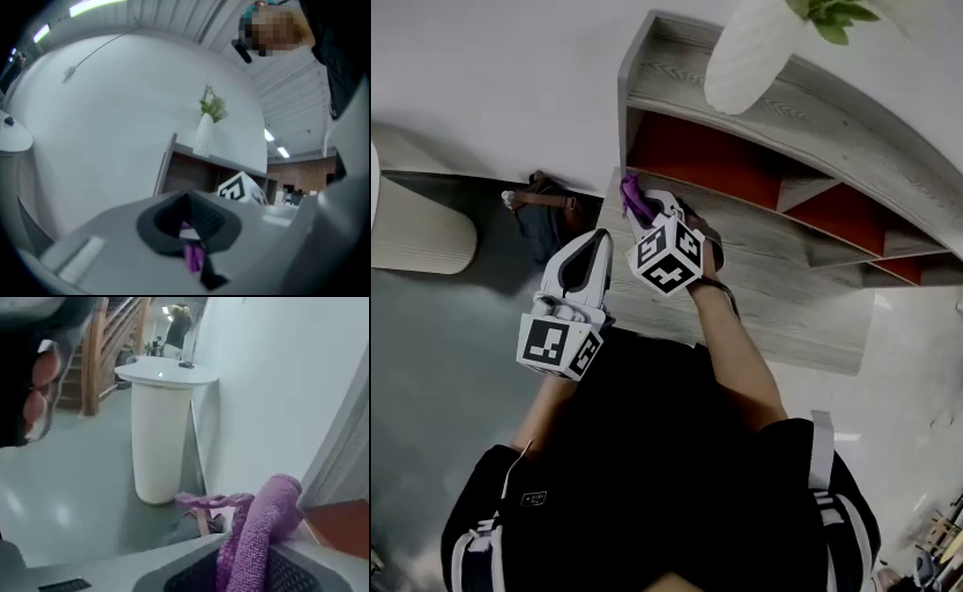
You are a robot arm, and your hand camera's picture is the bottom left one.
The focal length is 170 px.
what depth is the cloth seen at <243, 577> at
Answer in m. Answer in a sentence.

The cloth seen at <243, 577> lies at roughly 0.067 metres from the camera.

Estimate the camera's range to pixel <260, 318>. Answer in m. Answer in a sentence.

The photo places pixel <260, 318> at a depth of 0.523 metres.

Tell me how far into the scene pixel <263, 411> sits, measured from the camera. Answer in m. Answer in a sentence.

The estimated depth of pixel <263, 411> from the camera is 0.447 metres.

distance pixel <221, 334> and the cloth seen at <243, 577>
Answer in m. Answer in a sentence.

From pixel <221, 334> to the cloth seen at <243, 577> it is 1.426 metres.

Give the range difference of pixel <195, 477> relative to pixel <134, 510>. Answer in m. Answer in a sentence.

The front-to-back separation from pixel <134, 510> back to pixel <195, 477> is 0.205 metres.

